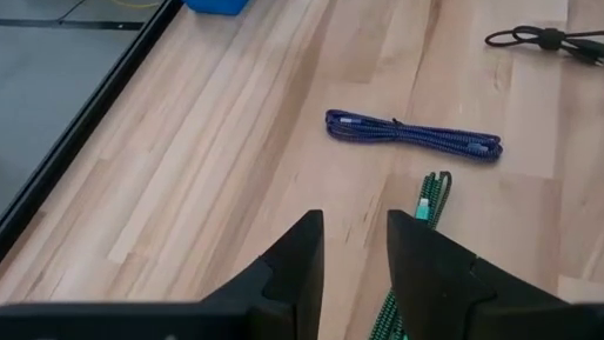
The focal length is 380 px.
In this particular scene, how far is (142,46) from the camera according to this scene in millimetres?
558

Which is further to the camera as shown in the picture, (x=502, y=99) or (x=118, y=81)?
(x=118, y=81)

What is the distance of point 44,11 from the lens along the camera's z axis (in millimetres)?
2734

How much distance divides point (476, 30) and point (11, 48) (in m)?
3.09

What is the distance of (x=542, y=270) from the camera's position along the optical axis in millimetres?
269

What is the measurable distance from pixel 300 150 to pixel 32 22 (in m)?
3.11

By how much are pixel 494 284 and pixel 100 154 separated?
0.50 meters

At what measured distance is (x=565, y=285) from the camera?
25.9 centimetres

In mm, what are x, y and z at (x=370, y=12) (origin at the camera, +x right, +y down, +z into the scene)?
(86, -196, 466)

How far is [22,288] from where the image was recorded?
40.5 centimetres

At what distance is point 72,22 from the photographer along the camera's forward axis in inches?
99.58

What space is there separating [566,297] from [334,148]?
224 millimetres

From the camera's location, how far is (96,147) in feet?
1.59

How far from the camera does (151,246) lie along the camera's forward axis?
1.256 feet

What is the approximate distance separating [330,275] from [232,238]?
0.10m

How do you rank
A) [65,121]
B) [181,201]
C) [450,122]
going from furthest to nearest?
[65,121]
[181,201]
[450,122]

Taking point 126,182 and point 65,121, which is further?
point 65,121

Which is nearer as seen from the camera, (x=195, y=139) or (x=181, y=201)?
(x=181, y=201)

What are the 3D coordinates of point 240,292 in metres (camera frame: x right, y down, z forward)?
(-0.010, 0.020, 0.063)

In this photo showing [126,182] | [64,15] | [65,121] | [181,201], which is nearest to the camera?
[181,201]

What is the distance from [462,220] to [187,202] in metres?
0.27

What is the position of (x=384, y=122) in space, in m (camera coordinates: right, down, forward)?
(0.080, -0.045, 0.363)

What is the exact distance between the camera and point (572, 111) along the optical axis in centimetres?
32.3
